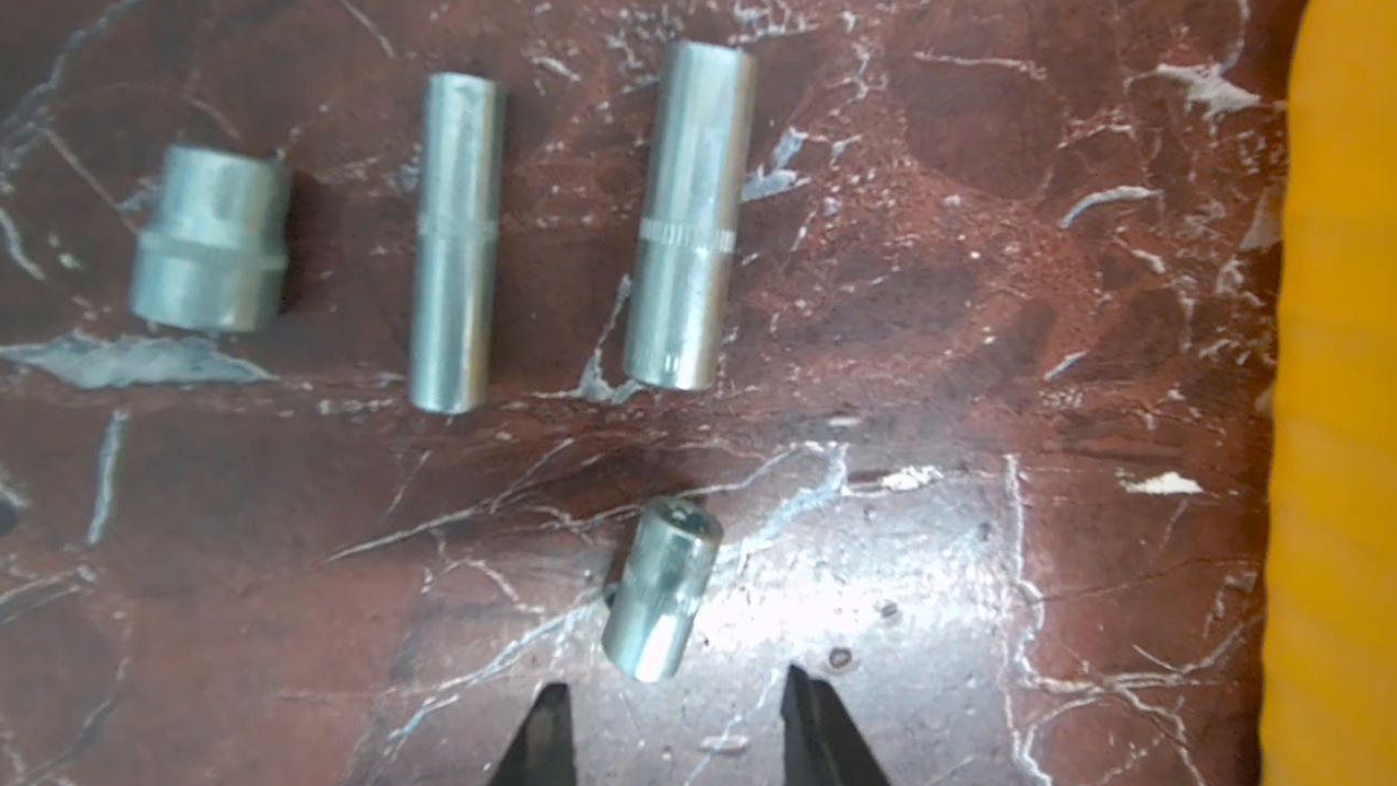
[request] What's the range from the camera to the small socket? Roughly is fine. Write numbers in words.
[reply] One hundred seventeen millimetres.
[request] What would you say the width of the small socket is? Roughly is fine. Write numbers in words.
[reply] Thirteen millimetres.
